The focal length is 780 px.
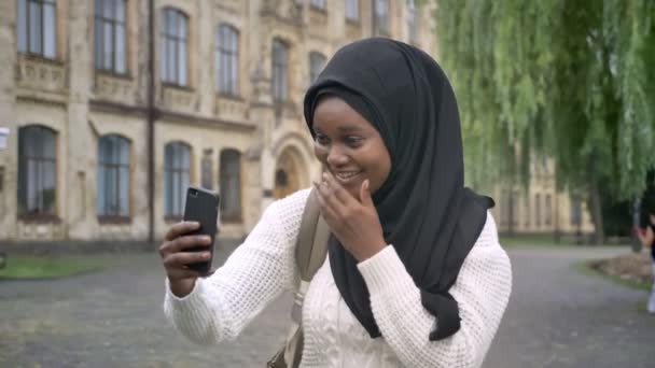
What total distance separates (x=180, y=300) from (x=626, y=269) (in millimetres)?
19010

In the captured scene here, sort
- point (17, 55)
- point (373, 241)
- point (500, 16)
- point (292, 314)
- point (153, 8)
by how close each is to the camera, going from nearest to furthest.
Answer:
1. point (373, 241)
2. point (292, 314)
3. point (500, 16)
4. point (17, 55)
5. point (153, 8)

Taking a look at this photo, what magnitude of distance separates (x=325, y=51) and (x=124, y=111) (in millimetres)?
10611

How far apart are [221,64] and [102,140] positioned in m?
5.93

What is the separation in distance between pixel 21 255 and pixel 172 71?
27.3ft

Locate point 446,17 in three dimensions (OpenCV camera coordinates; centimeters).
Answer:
(181, -254, 1183)

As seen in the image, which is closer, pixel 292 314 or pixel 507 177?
pixel 292 314

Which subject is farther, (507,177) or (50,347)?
(507,177)

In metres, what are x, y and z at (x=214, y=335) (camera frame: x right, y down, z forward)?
(-0.30, 0.40, 2.05)

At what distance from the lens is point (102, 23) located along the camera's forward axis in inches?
922

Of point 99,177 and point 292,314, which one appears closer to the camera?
point 292,314

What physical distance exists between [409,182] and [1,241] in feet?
66.2

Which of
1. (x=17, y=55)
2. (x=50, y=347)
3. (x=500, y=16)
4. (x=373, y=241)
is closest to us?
(x=373, y=241)

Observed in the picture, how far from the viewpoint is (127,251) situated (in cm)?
2366

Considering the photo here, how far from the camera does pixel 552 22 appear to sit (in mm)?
10531

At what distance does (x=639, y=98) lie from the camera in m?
9.62

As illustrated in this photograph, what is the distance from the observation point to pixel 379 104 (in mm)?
1979

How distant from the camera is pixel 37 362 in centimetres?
730

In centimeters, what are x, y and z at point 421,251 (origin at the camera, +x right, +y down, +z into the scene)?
(24, 17, 198)

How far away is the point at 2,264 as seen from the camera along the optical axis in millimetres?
16406

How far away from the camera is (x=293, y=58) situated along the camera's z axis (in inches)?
1185

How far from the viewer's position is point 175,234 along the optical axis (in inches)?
71.7

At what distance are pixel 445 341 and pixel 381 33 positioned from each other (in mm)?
34098
